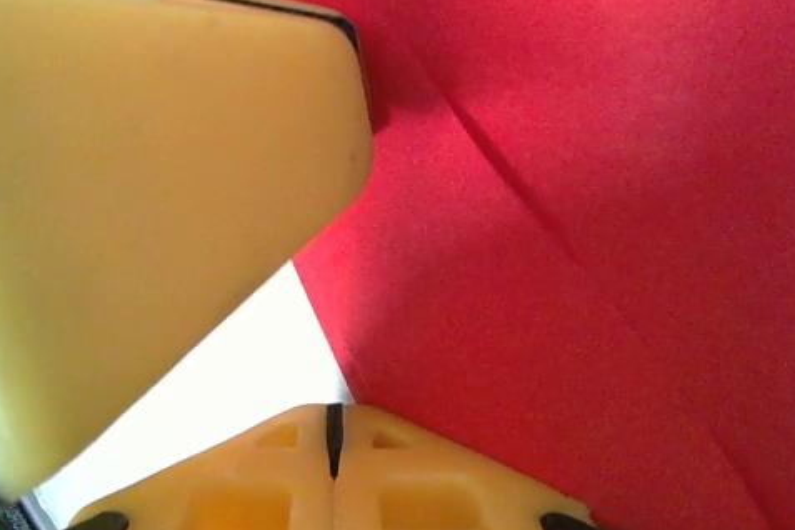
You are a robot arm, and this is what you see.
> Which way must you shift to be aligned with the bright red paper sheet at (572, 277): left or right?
right
